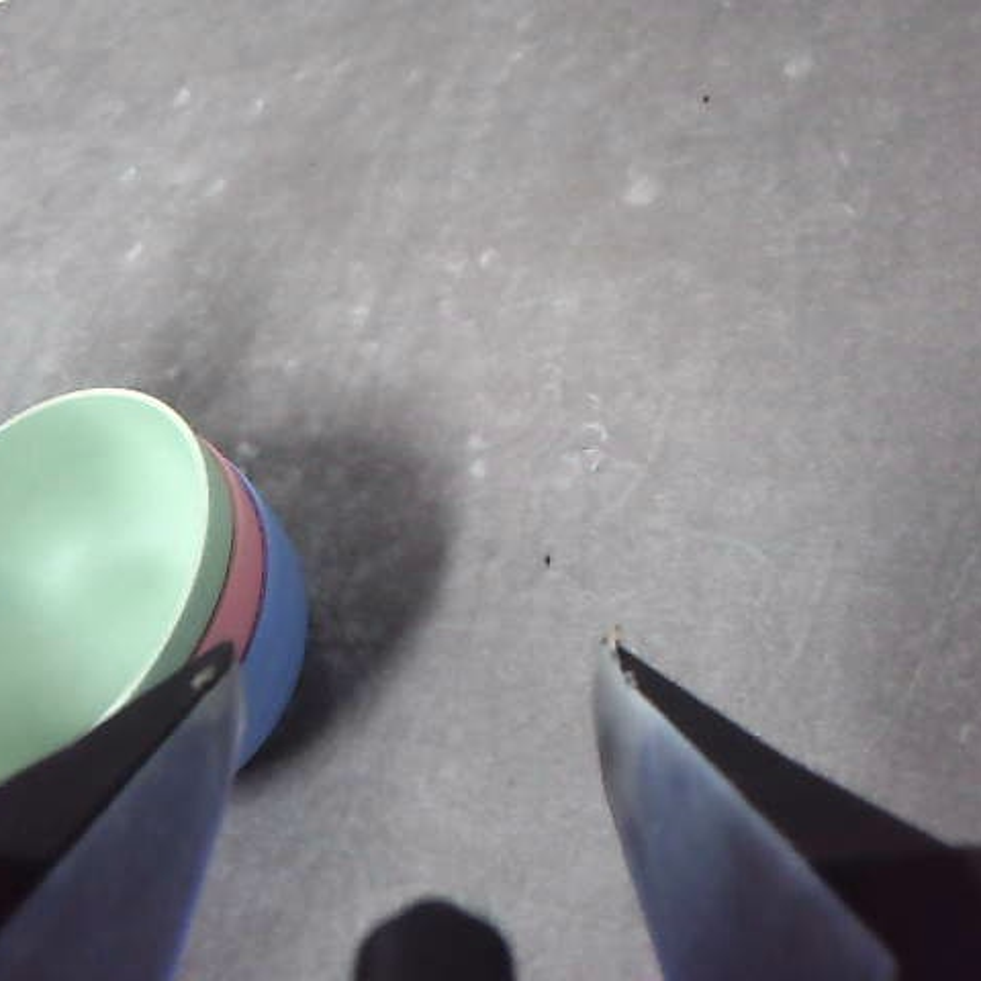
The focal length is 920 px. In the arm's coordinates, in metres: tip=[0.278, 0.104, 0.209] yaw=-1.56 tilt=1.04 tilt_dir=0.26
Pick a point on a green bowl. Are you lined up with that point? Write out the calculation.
Green bowl: at (50, 581)
Where the gripper would land, going straight down: (662, 917)
Error right in the image ≈ -0.215 m
Error up in the image ≈ 0.127 m
Image right, in the arm's axes = (cos(yaw), sin(yaw)) = (cos(-1.56), sin(-1.56)) = (0.011, -1.000)
Image up, in the arm's axes = (-sin(yaw), cos(yaw)) = (1.000, 0.011)
Move = error right * image right + error up * image up = -0.215 * (0.011, -1.000) + 0.127 * (1.000, 0.011) = (0.125, 0.216) m
Goal = tip + move = (0.278, 0.104) + (0.125, 0.216) = (0.403, 0.320) m
Length of the move = sqrt(0.125^2 + 0.216^2) = 0.250 m
Lined up (within 0.02 m)? 0.250 >= 0.02, so no
